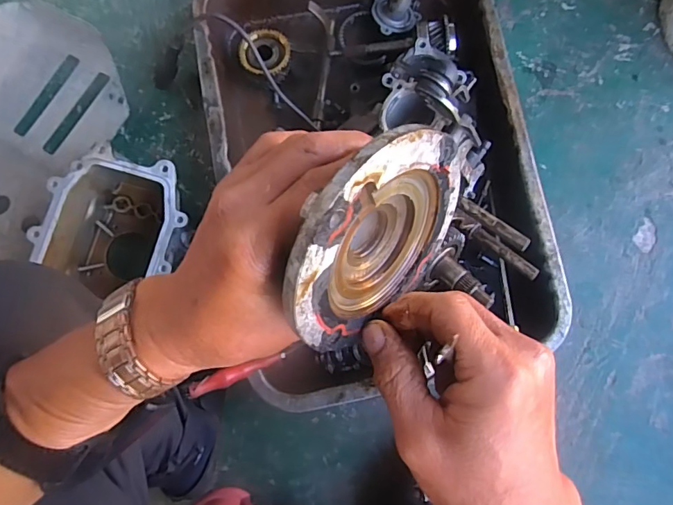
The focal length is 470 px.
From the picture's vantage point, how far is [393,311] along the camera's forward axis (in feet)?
0.78

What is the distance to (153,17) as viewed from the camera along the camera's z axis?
0.79m

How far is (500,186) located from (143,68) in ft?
1.97

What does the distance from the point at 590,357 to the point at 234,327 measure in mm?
667

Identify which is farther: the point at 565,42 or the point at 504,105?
the point at 565,42

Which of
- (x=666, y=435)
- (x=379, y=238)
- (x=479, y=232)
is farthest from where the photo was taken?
(x=666, y=435)

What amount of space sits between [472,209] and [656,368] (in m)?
0.44

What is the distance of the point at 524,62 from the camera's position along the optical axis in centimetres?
76.6

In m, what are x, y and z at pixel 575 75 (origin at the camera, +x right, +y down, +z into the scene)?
(0.403, -0.299, 0.755)

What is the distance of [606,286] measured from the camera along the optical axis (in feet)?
2.35

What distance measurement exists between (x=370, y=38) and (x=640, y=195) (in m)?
0.51

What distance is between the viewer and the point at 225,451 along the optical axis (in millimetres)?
707

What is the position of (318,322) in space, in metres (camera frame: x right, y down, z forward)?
(-0.007, 0.030, 0.208)

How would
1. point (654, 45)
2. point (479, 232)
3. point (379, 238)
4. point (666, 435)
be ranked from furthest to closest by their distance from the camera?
point (654, 45)
point (666, 435)
point (479, 232)
point (379, 238)

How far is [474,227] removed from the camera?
603 millimetres

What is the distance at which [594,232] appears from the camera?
72.4 cm

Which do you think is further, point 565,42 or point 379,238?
point 565,42

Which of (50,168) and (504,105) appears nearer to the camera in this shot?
(504,105)

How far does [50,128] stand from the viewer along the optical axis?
0.76 meters

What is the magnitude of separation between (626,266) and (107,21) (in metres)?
0.93

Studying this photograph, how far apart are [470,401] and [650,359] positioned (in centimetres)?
66.2

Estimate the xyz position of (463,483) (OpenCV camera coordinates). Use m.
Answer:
(0.055, 0.099, 0.204)

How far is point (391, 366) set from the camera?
8.89 inches
